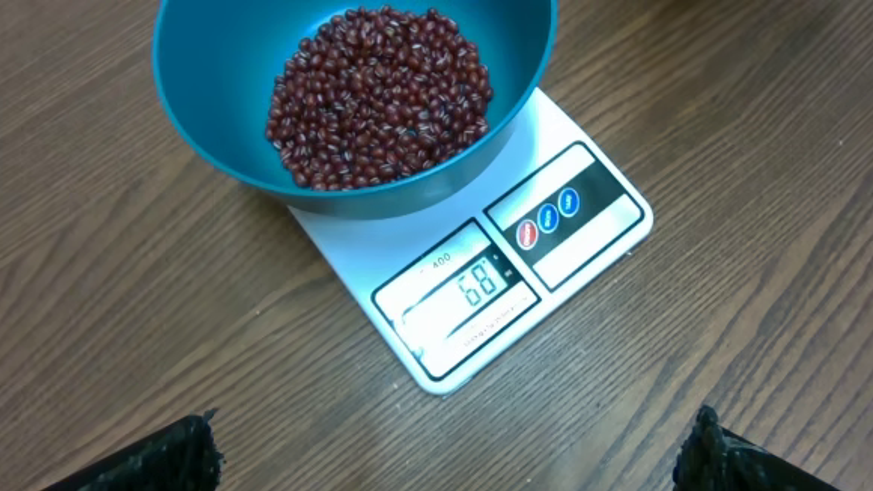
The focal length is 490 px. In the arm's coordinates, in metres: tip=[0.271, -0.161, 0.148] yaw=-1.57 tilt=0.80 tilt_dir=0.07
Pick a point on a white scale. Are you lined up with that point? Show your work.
White scale: pixel (459, 271)
Going straight down, the gripper lands at: (474, 444)
Gap right in the picture ≈ -0.007 m
Gap up in the picture ≈ 0.083 m
Picture right, in the arm's axes = (cos(yaw), sin(yaw)) = (cos(-1.57), sin(-1.57)) = (0.001, -1.000)
Picture up, in the arm's axes = (-sin(yaw), cos(yaw)) = (1.000, 0.001)
Move = gap right · picture right + gap up · picture up = -0.007 · (0.001, -1.000) + 0.083 · (1.000, 0.001) = (0.083, 0.007) m
Goal = tip + move = (0.271, -0.161) + (0.083, 0.007) = (0.354, -0.154) m
Length of the move = √(0.083² + 0.007²) = 0.083 m
Lined up (within 0.02 m)? 0.083 ≥ 0.02, so no
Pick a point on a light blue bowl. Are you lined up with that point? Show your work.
Light blue bowl: pixel (225, 39)
Going straight down, the gripper lands at: (474, 444)
Gap right in the picture ≈ -0.118 m
Gap up in the picture ≈ 0.183 m
Picture right, in the arm's axes = (cos(yaw), sin(yaw)) = (cos(-1.57), sin(-1.57)) = (0.001, -1.000)
Picture up, in the arm's axes = (-sin(yaw), cos(yaw)) = (1.000, 0.001)
Move = gap right · picture right + gap up · picture up = -0.118 · (0.001, -1.000) + 0.183 · (1.000, 0.001) = (0.183, 0.118) m
Goal = tip + move = (0.271, -0.161) + (0.183, 0.118) = (0.454, -0.043) m
Length of the move = √(0.183² + 0.118²) = 0.218 m
Lined up (within 0.02 m)? 0.218 ≥ 0.02, so no
